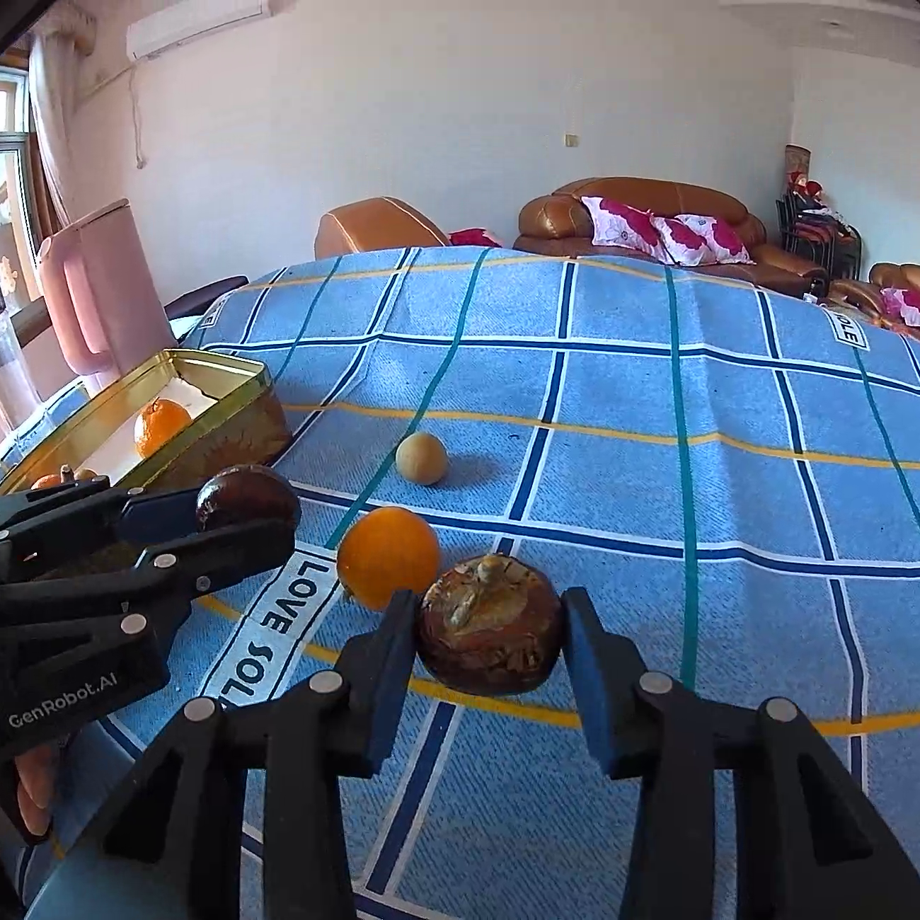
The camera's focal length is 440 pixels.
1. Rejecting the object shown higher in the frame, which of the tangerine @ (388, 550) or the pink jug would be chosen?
The tangerine.
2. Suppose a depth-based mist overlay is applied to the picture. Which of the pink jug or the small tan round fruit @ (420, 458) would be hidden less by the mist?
The small tan round fruit.
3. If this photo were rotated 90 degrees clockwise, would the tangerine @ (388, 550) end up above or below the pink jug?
Below.
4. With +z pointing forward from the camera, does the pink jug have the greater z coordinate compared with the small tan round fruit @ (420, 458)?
Yes.
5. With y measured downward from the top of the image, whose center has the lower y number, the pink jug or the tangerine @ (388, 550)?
The pink jug.
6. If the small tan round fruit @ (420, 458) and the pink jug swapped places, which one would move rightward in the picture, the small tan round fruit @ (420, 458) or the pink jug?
The pink jug.
